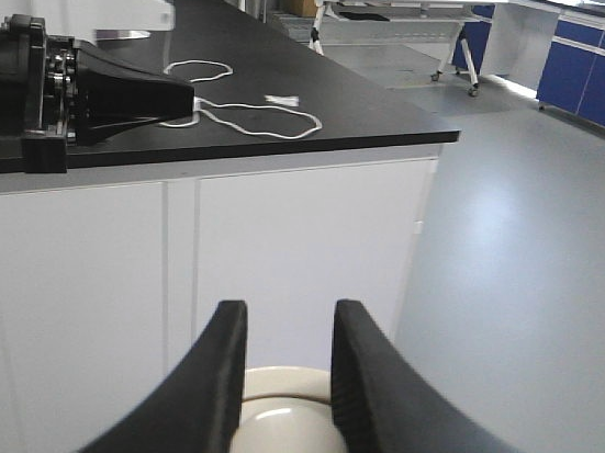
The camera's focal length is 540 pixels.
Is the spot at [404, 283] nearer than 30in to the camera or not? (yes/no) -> no
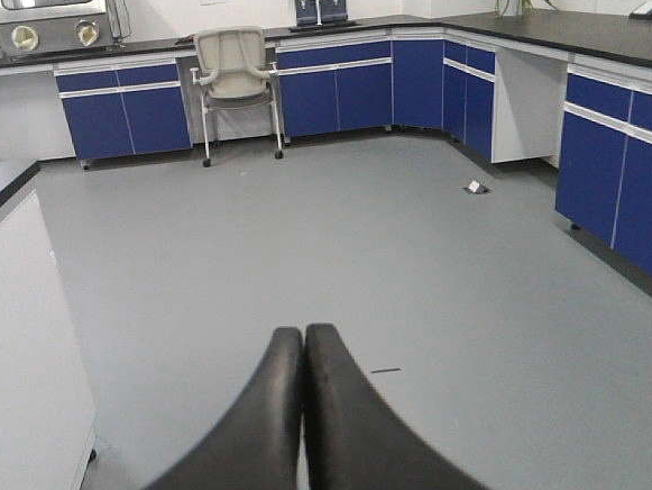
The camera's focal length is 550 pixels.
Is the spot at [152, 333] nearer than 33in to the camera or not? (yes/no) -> no
